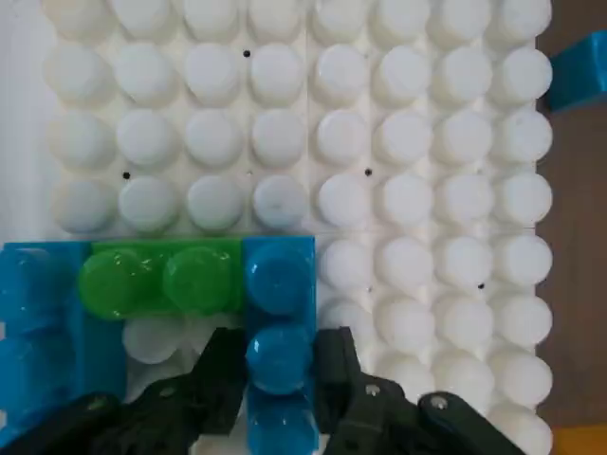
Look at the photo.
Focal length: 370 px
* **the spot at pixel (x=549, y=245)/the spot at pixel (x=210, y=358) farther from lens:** the spot at pixel (x=549, y=245)
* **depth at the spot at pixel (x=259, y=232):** 18.5 cm
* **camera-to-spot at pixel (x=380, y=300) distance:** 19.1 cm
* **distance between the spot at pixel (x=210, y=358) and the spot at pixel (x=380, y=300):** 10.0 cm
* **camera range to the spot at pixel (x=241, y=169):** 18.3 cm
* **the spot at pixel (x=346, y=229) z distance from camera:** 18.7 cm
